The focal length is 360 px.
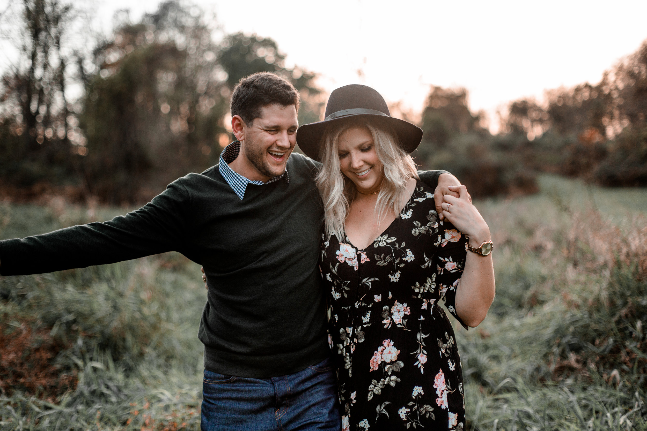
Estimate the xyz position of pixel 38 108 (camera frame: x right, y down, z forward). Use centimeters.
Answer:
(-560, -211, 700)

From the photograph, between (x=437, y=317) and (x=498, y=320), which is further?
(x=498, y=320)

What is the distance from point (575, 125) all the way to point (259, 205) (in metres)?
24.7

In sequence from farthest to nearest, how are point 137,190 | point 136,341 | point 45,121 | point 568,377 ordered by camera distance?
point 137,190 > point 45,121 > point 136,341 > point 568,377

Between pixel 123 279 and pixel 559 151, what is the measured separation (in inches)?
782

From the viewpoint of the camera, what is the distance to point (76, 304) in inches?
145

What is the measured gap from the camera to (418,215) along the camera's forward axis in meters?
1.92

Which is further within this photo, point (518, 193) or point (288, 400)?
point (518, 193)

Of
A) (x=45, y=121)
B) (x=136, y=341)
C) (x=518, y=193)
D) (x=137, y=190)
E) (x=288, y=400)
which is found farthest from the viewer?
(x=518, y=193)

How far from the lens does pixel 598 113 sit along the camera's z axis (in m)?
6.98

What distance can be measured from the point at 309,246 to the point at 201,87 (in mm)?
16847

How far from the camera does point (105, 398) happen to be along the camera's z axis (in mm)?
2934

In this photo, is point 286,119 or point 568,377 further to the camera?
point 568,377

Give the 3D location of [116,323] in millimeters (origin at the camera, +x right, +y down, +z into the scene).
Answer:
(-2099, 1093, 3615)

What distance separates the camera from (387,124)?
2.10 meters

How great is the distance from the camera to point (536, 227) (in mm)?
6754

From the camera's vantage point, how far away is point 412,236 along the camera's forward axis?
188 centimetres

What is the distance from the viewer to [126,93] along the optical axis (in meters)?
9.88

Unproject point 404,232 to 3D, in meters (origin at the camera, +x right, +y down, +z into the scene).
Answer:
(0.43, 0.09, 1.89)

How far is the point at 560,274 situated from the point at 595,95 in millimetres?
5790

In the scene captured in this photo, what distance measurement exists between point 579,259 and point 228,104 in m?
12.9

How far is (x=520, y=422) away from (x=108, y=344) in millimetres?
3655

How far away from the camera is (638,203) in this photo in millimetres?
7297
